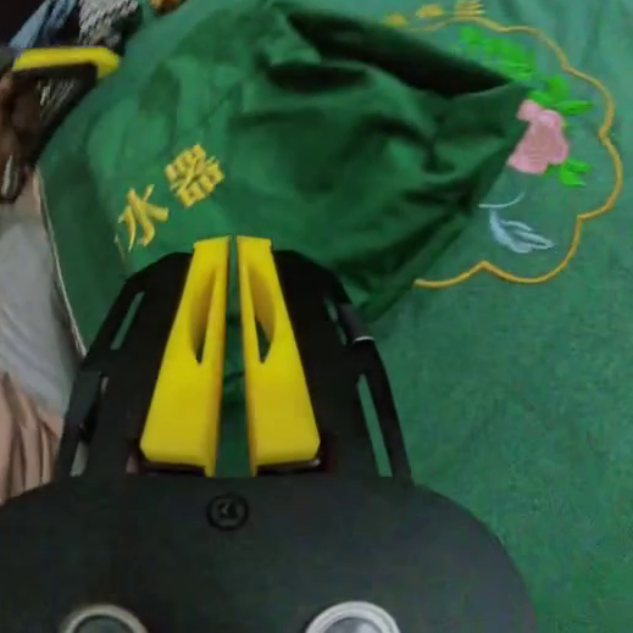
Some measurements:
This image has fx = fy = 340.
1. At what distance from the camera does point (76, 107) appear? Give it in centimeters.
It's 53.0 cm away.
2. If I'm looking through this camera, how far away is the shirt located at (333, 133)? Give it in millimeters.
About 250 mm from the camera.
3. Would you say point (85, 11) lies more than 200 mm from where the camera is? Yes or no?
yes
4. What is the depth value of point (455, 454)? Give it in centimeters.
22.1 cm or so.
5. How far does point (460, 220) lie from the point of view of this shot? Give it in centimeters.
Roughly 23.6 cm from the viewpoint.
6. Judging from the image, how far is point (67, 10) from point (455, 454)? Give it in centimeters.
Best guess: 84.5 cm.
